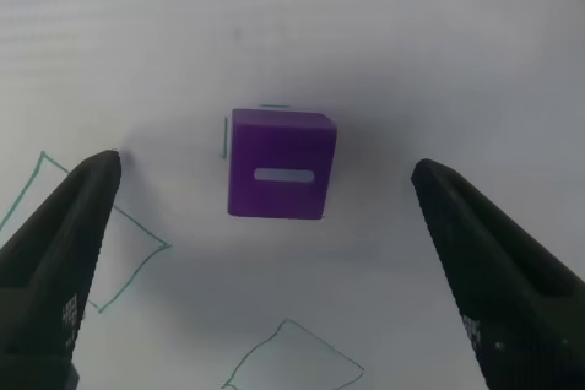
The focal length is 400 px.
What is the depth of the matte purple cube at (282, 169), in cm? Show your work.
Physical size ≈ 3.2 cm
Edge pixels: (280, 218), (285, 111)
Size in the image = √((285 - 280)² + (218 - 111)²) = 107 px
Depth = focal length × physical size / size in the image = 400 × 3.2 / 107 = 12.0 cm
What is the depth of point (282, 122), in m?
0.113
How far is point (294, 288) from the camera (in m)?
0.155
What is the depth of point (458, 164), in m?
0.133
